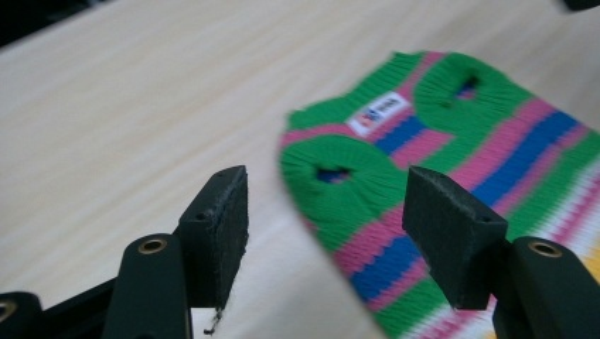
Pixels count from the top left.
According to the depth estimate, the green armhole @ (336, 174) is 179 millimetres from the camera.
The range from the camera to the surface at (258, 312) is 151 millimetres.
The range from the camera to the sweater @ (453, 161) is 177 millimetres.
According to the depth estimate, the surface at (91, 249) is 178 millimetres from the camera.
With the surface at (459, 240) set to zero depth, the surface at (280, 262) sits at 88 millimetres.
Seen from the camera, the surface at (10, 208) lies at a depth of 199 millimetres.
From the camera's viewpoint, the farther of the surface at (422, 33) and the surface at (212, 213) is the surface at (422, 33).
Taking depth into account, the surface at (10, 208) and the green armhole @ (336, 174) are 212 millimetres apart.
